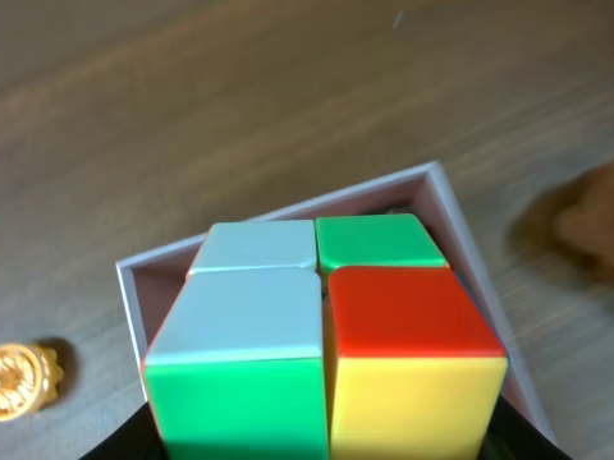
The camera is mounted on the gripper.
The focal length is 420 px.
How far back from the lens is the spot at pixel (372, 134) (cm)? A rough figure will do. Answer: 33
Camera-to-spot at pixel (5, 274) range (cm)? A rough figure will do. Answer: 33
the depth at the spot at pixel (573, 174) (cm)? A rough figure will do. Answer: 31
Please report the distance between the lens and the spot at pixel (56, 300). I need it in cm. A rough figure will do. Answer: 33
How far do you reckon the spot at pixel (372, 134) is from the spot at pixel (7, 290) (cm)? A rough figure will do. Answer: 31
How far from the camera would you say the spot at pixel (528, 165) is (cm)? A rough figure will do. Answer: 32
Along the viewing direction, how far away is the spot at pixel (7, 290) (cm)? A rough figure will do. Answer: 33
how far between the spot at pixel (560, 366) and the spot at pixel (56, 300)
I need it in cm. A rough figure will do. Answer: 38
